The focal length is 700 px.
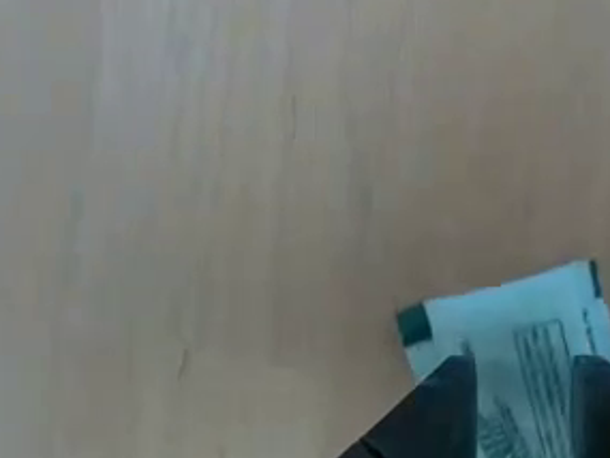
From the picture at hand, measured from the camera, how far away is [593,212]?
0.107 metres

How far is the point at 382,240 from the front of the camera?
0.114 meters

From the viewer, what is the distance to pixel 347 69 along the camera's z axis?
0.112m

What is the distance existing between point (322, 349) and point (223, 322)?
0.017m

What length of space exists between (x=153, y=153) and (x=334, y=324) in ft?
0.132

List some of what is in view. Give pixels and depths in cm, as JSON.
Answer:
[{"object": "white-and-green packet", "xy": [512, 339], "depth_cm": 10.6}]

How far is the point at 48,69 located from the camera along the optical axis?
0.120 meters

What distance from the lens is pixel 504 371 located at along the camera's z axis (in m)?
0.106

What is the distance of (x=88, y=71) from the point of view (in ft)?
0.391

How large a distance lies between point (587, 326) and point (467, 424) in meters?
0.033

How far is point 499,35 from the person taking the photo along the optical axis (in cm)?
10.7

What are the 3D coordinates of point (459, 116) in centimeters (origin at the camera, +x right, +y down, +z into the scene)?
(2.5, -1.8, 11.0)

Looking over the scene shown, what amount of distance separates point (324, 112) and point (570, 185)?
0.041 meters

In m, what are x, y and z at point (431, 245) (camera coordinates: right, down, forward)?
(0.021, 0.003, 0.112)

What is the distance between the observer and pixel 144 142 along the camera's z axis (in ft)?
0.390
